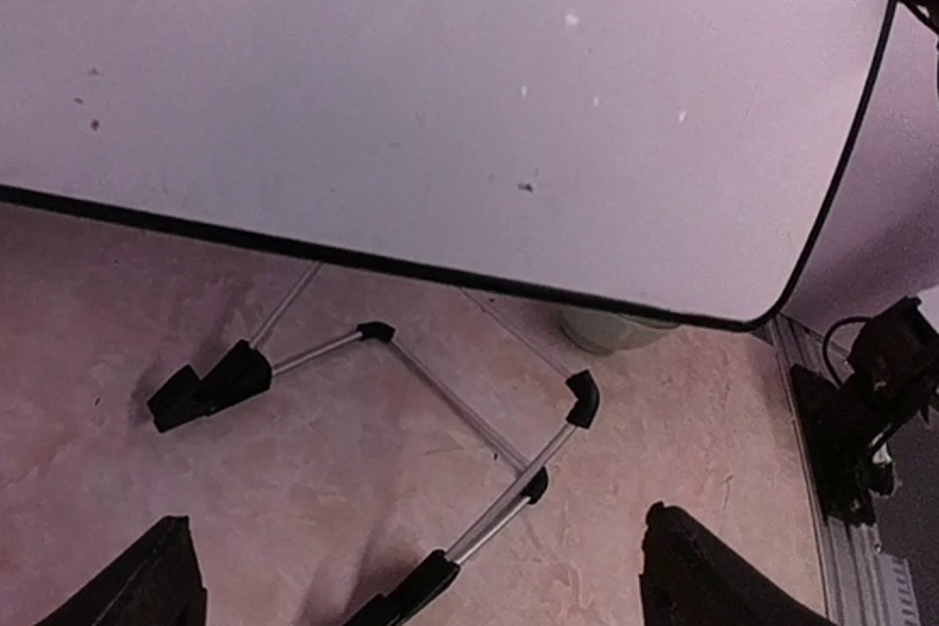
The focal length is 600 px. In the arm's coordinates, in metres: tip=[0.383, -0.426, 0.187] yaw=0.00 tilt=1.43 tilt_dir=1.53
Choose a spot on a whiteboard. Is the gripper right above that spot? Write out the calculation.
Whiteboard: at (550, 72)
Spot straight below the gripper: below the picture
Error right in the picture ≈ 0.030 m
Error up in the picture ≈ 0.135 m
Picture right, in the arm's axes = (cos(yaw), sin(yaw)) = (cos(0.00), sin(0.00)) = (1.000, 0.000)
Picture up, in the arm's axes = (-sin(yaw), cos(yaw)) = (0.000, 1.000)
Move = error right · picture right + error up · picture up = 0.030 · (1.000, 0.000) + 0.135 · (0.000, 1.000) = (0.030, 0.135) m
Target = tip + move = (0.383, -0.426) + (0.030, 0.135) = (0.413, -0.291) m
Distance to move = √(0.030² + 0.135²) = 0.138 m
Lined up (within 0.02 m)? 0.138 ≥ 0.02, so no
